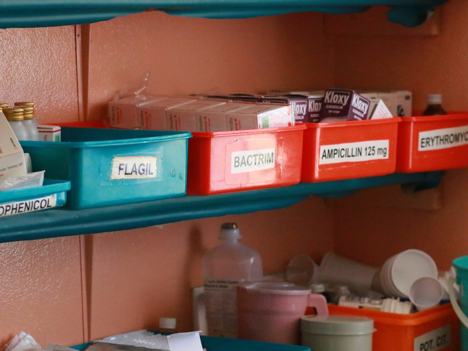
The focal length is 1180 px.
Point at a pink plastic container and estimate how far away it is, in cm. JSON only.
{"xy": [275, 310], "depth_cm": 221.1}
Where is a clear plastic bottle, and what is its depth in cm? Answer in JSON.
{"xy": [227, 279], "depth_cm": 232.1}
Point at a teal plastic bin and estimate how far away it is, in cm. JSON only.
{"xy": [114, 165], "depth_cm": 182.7}
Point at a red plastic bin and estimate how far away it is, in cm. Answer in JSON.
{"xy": [244, 160], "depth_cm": 197.4}
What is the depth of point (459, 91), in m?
2.42
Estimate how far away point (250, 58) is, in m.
2.46
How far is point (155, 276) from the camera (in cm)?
233.0
